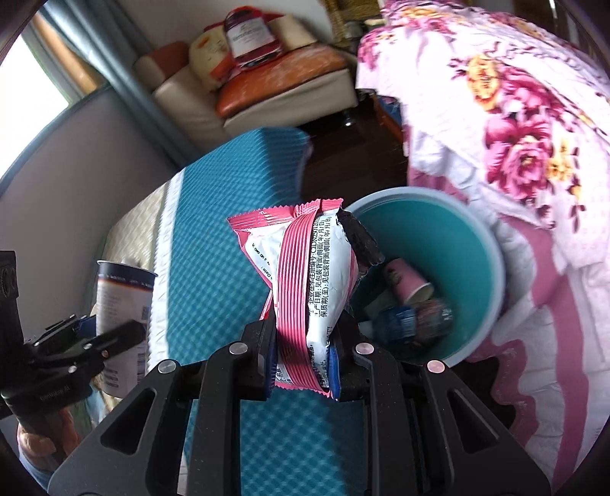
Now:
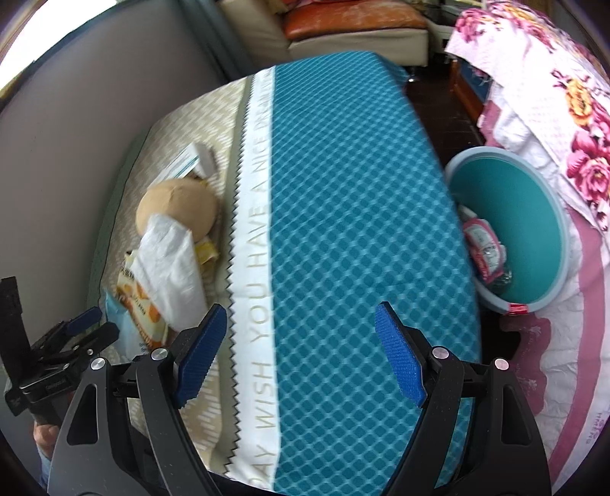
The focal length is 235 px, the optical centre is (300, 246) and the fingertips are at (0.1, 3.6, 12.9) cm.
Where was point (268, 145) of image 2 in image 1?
[169, 258]
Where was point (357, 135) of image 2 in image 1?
[223, 238]
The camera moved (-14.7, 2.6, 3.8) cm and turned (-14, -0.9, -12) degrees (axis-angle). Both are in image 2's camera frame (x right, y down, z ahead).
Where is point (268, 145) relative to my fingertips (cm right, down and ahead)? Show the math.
In image 1: (169, 258)
Lens distortion: too large to triangulate
Depth by eye: about 27.3 cm
Right of the camera: about -4.0 cm
Down from the camera: about -12.6 cm
Offset = (right, down, depth) - fingertips = (-4.0, -12.6, 27.3) - (0.1, 3.6, 12.9) = (-4.1, -16.2, 14.4) cm
Between the fingers? no
